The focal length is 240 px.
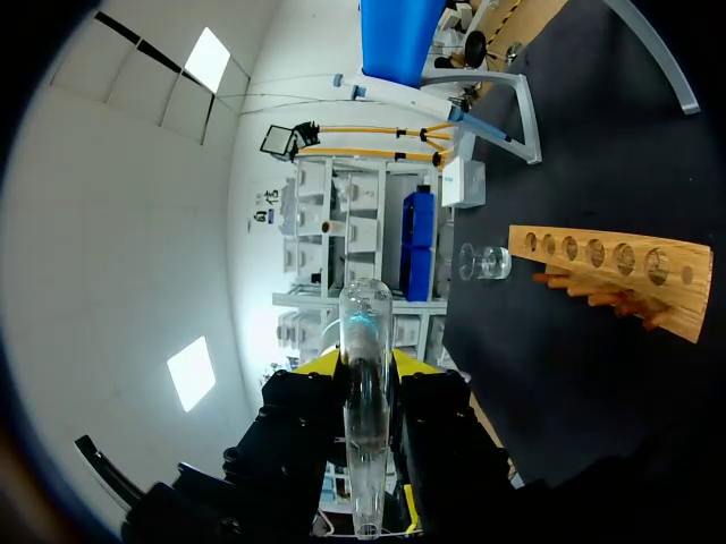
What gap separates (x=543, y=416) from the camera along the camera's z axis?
0.703ft

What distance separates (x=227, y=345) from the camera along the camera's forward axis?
94.73 inches

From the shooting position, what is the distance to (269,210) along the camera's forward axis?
2.325 m

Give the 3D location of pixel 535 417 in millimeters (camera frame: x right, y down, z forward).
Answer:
(246, 222, 230)

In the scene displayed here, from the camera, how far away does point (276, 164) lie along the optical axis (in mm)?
2249

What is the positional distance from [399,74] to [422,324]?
194.9 centimetres

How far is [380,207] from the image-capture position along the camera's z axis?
178.5cm

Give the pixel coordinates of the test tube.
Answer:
(366, 324)

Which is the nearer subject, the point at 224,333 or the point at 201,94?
the point at 201,94

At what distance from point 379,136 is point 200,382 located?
305.4cm

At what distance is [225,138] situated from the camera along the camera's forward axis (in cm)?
200.7

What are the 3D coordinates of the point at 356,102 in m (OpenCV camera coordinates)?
(-0.117, -1.727, 2.108)

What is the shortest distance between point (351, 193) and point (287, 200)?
90.0 centimetres

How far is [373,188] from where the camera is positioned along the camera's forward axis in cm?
177.8

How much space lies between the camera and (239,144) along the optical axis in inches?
87.11

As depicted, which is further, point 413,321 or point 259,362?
point 259,362

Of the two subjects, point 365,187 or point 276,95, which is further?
point 276,95

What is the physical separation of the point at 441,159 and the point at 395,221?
0.865 meters

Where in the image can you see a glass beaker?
[490,262]
